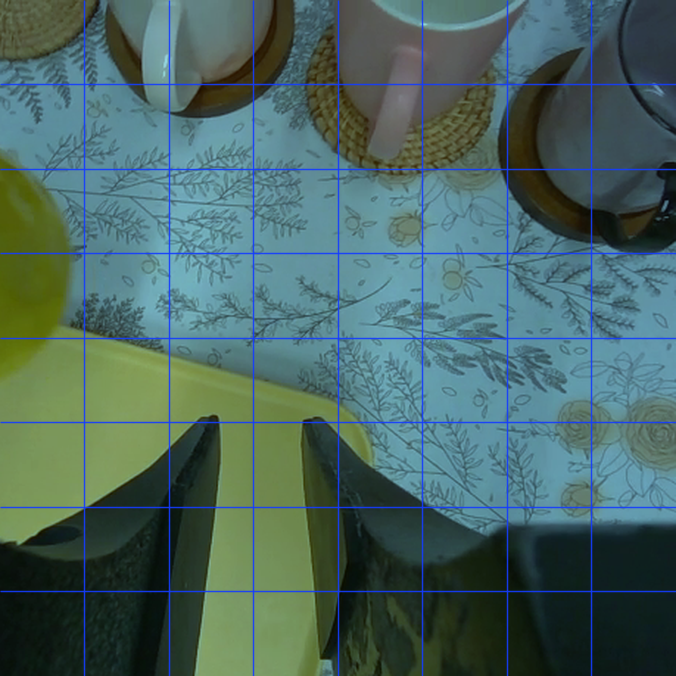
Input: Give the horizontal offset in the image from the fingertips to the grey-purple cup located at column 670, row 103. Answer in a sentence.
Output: Measured left/right from the fingertips, the grey-purple cup located at column 670, row 103 sits 0.216 m right.
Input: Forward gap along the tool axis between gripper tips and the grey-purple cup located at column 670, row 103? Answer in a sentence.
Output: Only counting the approach direction, the grey-purple cup located at column 670, row 103 is forward of the fingertip plane by 0.217 m.
